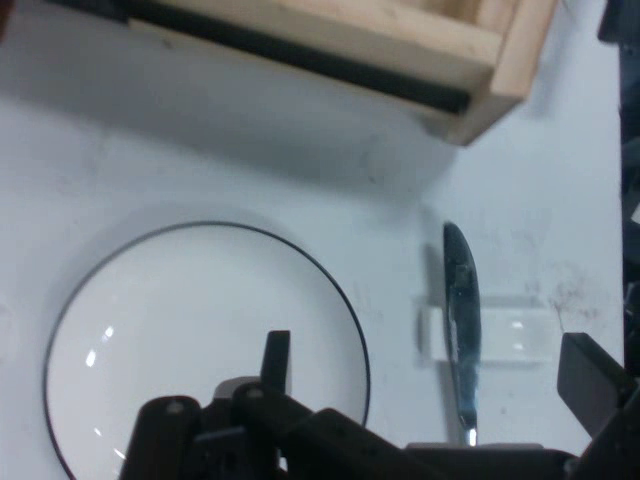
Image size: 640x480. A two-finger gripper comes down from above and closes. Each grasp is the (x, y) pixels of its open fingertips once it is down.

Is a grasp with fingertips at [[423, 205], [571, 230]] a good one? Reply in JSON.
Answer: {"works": false, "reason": "slips"}

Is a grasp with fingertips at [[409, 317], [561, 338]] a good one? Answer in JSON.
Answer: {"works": true}

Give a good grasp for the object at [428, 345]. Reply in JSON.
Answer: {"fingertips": [[409, 341], [556, 303]]}

